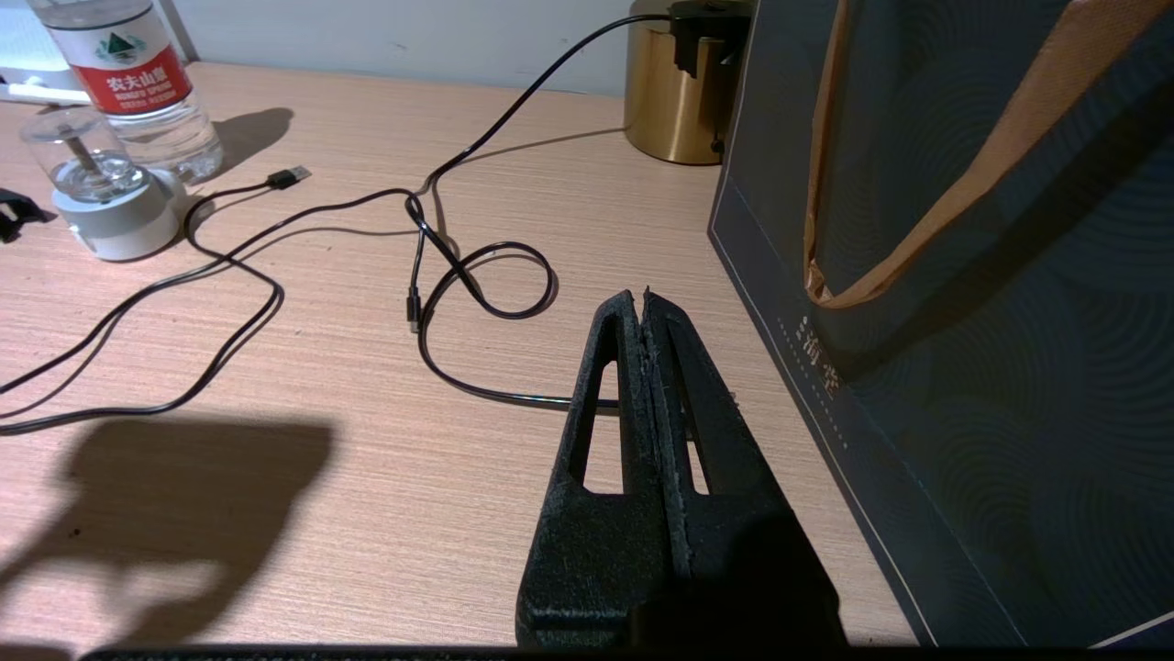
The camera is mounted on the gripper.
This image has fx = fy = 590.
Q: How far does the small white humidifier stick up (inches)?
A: 3.3 inches
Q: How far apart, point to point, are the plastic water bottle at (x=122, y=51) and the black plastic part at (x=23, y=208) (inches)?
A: 5.8 inches
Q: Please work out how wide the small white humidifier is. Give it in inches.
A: 2.3 inches
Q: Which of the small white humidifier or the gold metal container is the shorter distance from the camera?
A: the small white humidifier
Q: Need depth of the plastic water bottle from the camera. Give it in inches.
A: 15.5 inches
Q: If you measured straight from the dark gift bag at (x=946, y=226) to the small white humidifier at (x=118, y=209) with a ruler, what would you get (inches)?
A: 18.5 inches
